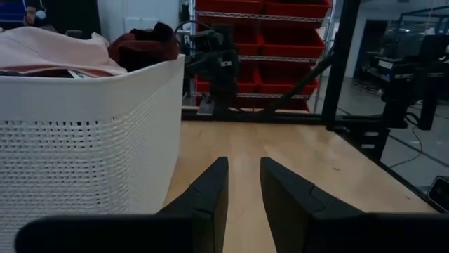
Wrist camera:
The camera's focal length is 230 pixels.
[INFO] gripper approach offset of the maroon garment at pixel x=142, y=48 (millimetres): 179
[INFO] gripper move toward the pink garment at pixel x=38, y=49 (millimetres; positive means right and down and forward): (-185, -53, 124)
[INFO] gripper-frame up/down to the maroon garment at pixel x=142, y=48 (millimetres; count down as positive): -53
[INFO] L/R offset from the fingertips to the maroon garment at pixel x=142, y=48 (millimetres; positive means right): -107
